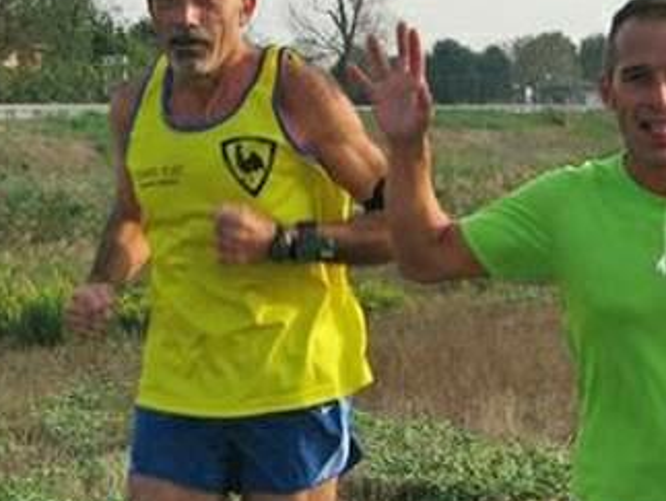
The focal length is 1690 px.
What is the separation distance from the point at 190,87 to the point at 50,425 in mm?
5774

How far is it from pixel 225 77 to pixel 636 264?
1206mm

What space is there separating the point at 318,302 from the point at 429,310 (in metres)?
11.4

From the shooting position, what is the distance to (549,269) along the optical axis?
3.54 metres

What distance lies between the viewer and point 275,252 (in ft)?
12.8

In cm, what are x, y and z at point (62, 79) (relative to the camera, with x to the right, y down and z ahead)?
(-736, -464, 4729)

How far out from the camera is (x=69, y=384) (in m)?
11.4

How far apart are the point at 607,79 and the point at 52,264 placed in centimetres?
1401

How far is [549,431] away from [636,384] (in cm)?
583

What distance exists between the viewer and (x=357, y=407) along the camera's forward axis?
10061 millimetres

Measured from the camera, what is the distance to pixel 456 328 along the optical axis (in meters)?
13.8

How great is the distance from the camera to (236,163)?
13.2 feet

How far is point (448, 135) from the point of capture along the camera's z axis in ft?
203

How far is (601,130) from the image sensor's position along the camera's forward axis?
73710 millimetres

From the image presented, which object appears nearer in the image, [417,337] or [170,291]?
[170,291]

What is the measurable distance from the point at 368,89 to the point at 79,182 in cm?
3066

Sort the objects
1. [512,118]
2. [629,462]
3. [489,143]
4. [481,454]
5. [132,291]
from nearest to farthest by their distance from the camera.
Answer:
[629,462]
[481,454]
[132,291]
[489,143]
[512,118]

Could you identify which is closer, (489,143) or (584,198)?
(584,198)

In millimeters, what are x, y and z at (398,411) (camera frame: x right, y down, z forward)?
(382, 932, 9772)

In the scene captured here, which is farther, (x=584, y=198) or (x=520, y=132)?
(x=520, y=132)

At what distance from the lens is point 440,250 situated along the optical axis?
3.59 m

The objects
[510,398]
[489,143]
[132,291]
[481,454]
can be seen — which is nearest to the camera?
[481,454]

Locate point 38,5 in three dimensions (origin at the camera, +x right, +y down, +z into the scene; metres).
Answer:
(-6.66, -5.53, 39.37)
